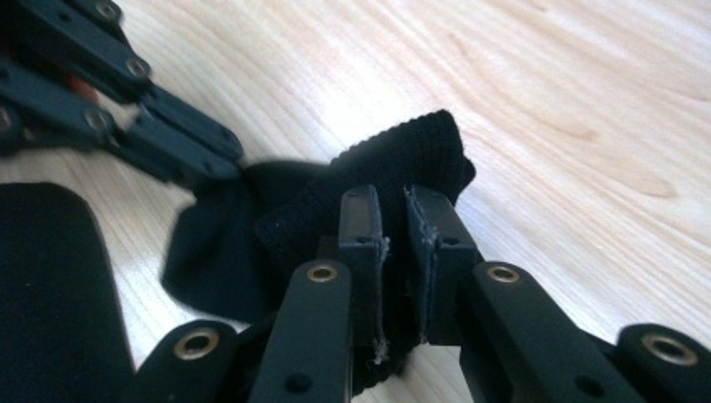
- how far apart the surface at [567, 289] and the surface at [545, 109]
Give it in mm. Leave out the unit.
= 94
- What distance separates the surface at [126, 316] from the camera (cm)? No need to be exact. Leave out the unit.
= 15
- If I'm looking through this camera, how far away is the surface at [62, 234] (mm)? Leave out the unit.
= 171
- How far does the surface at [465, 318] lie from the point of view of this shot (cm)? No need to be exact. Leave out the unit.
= 7
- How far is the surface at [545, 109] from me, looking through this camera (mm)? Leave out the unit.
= 191
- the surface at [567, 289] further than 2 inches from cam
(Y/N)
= Y
